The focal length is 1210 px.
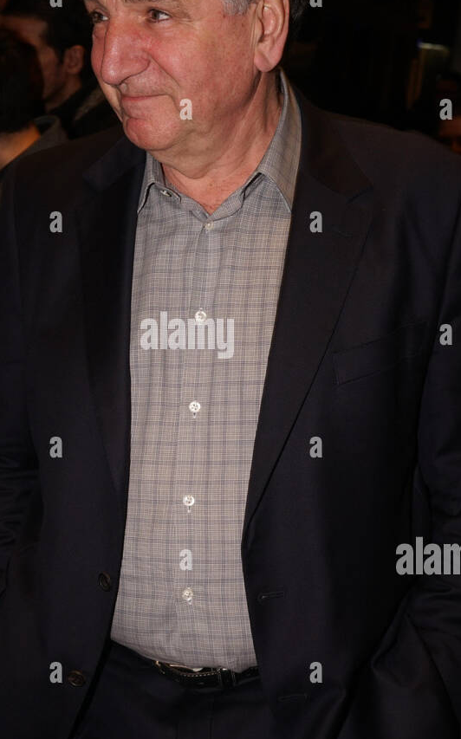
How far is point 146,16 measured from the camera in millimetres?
1932

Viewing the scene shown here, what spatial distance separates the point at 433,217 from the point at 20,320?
2.49 ft

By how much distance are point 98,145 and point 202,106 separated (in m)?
0.38

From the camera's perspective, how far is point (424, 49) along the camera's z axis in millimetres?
34172

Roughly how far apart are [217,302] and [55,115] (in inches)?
101

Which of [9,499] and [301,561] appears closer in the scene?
[301,561]

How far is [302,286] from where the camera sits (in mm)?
1939

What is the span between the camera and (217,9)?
6.40ft

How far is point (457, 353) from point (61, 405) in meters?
0.67

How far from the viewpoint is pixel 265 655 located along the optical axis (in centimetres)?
191

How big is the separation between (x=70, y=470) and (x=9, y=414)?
248 millimetres

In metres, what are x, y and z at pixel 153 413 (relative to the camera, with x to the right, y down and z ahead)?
(-0.13, 0.07, 2.01)

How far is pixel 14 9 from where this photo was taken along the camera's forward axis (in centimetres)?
512

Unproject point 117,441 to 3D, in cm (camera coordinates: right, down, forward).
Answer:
(-19, 12, 197)

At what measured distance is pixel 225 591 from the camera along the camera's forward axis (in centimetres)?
195

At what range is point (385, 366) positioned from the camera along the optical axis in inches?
75.9

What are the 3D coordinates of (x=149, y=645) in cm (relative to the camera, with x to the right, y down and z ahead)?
(-13, 46, 199)

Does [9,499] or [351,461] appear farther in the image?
[9,499]

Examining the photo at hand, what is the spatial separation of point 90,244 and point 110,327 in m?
0.17

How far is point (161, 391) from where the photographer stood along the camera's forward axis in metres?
2.01
